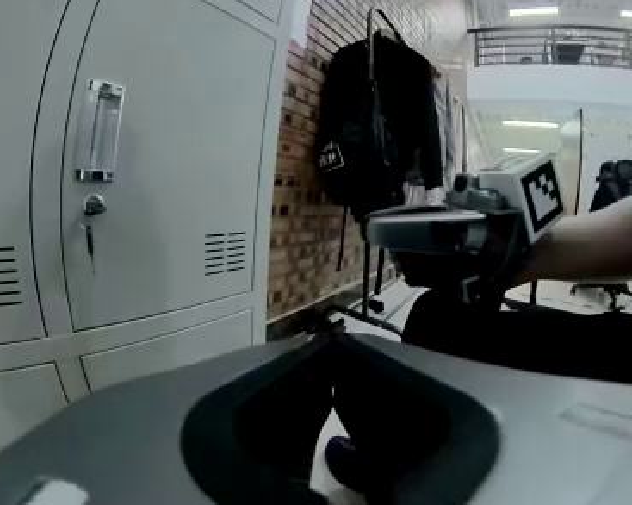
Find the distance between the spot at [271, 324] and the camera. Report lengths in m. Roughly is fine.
1.2 meters
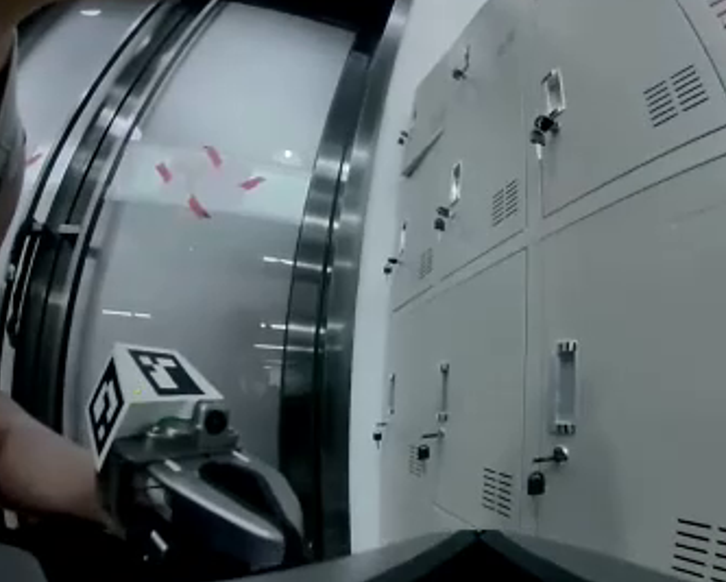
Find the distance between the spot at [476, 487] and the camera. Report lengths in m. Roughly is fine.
0.4 meters
